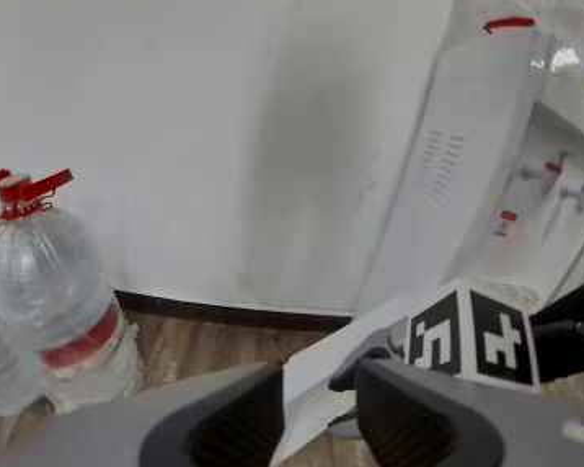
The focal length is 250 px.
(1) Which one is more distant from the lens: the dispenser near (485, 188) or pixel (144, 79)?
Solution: pixel (144, 79)
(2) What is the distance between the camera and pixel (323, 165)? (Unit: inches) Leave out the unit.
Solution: 20.6
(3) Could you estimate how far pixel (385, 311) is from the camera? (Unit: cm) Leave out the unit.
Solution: 34.5
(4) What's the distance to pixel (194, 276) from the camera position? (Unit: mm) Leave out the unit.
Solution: 650
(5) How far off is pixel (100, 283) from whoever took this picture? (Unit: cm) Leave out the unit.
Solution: 40.3
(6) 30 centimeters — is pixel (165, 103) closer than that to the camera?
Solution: Nope
